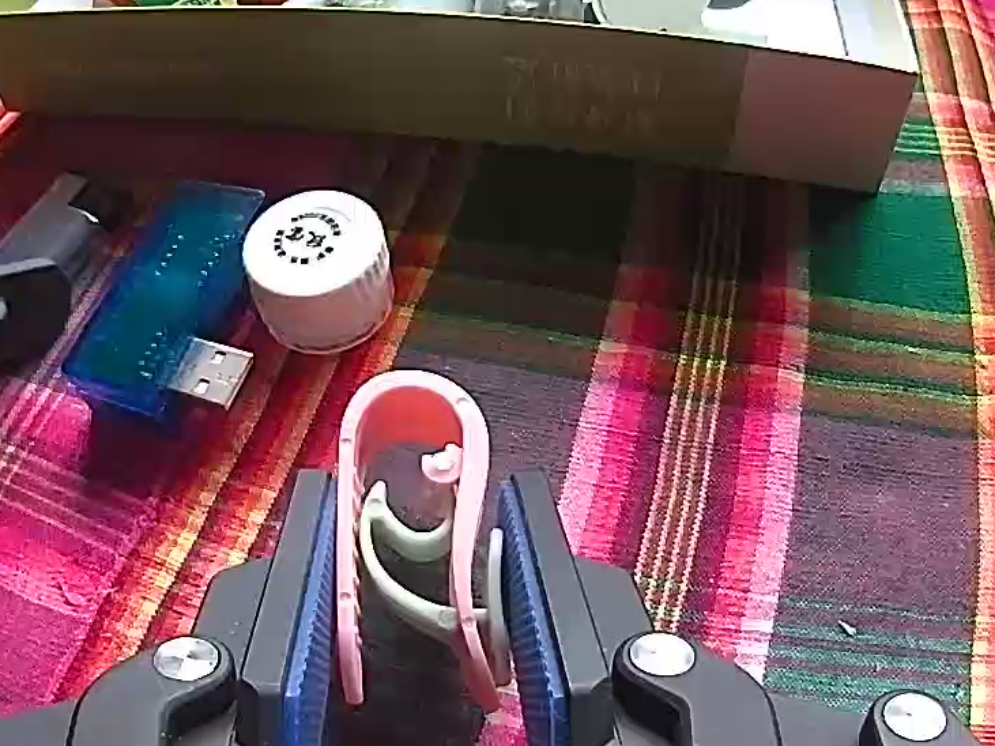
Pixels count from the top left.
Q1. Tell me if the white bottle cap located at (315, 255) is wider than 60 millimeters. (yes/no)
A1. no

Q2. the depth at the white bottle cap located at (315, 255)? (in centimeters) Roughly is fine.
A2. approx. 15 centimeters

